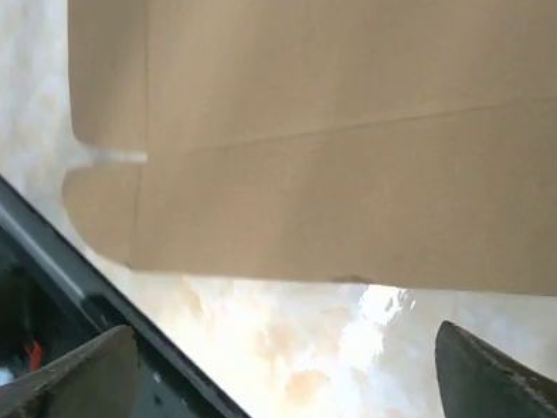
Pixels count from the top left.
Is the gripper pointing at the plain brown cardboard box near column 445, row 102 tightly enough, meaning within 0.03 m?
no
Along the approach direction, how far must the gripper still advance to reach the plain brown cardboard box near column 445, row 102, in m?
about 0.082 m
